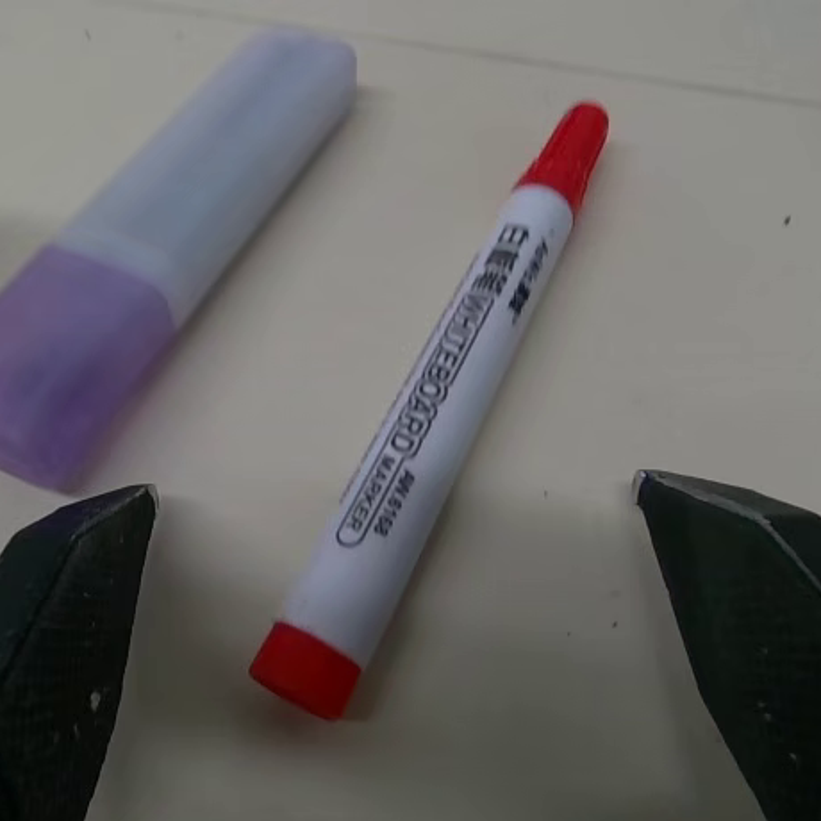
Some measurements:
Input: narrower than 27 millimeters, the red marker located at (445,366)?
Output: yep
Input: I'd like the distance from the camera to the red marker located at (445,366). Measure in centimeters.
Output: ~11.2 centimeters
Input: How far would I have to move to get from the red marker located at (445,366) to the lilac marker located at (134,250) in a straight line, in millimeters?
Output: ~55 millimeters
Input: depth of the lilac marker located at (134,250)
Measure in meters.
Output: ~0.118 meters
